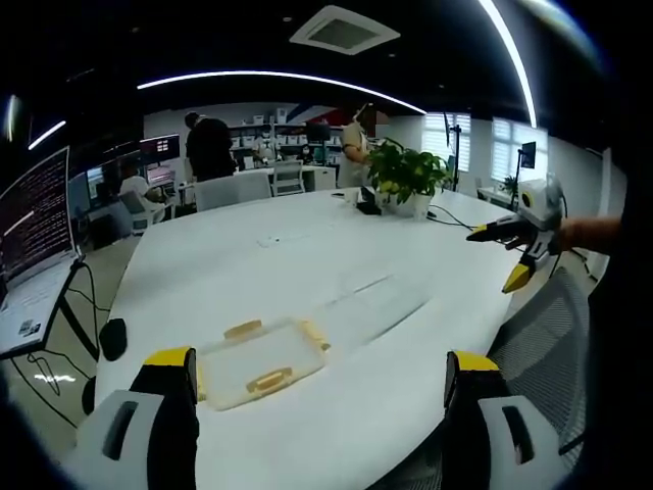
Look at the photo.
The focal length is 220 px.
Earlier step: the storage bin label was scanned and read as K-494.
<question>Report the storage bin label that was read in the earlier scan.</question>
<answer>The storage bin label was read as K-494.</answer>
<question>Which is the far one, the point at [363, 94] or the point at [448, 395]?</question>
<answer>the point at [363, 94]</answer>
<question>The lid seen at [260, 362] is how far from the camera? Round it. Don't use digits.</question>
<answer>twenty-six centimetres</answer>
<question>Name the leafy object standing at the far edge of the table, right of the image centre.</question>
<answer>A green potted plant.</answer>
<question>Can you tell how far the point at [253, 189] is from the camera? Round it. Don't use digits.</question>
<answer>one hundred sixteen centimetres</answer>
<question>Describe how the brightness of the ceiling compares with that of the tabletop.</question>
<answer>The ceiling is mostly dark apart from its strip lights, while the tabletop is bright.</answer>
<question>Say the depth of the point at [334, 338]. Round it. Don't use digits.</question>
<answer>thirty-one centimetres</answer>
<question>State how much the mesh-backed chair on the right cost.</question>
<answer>Can't tell from the photo.</answer>
